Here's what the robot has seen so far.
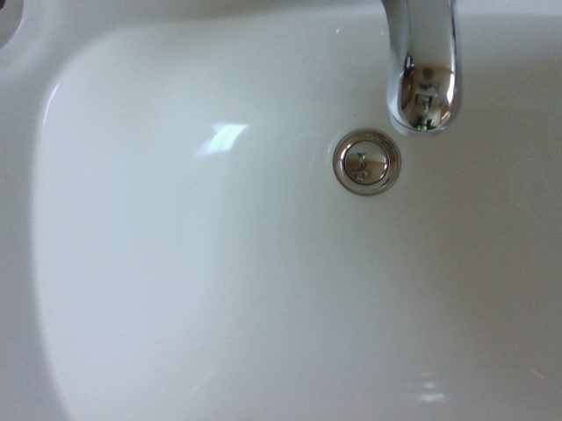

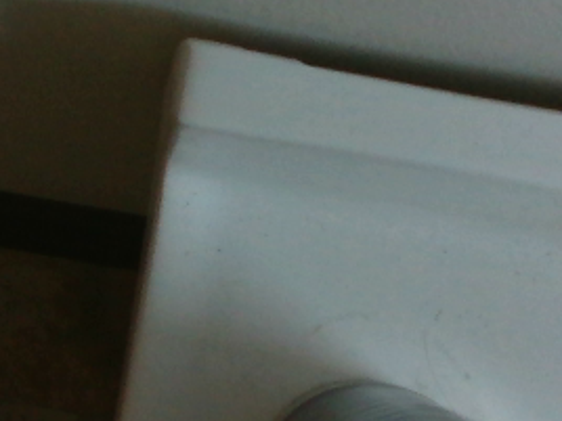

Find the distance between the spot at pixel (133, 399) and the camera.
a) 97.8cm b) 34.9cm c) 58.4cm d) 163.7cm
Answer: b
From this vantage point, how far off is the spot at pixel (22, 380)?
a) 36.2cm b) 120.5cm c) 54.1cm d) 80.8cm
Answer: b
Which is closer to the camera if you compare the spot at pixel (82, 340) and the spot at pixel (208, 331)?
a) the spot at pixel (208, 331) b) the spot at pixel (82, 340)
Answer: a
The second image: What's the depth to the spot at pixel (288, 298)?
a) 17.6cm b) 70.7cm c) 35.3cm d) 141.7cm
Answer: c
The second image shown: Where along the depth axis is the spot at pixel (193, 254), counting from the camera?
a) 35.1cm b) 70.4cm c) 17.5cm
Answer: a
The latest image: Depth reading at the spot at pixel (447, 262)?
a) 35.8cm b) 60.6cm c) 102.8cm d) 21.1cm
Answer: a
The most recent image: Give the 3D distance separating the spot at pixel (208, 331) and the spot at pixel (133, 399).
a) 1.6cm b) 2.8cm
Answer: b
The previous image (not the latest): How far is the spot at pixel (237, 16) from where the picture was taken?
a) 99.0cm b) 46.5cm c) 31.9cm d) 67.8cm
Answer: c
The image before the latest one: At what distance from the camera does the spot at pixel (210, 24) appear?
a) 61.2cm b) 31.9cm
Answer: b
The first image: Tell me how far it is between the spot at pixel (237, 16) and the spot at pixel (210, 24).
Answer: 1.7cm
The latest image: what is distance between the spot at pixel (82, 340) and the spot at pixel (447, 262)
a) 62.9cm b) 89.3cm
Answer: b
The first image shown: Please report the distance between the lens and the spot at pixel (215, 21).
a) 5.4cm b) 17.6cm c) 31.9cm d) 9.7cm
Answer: c
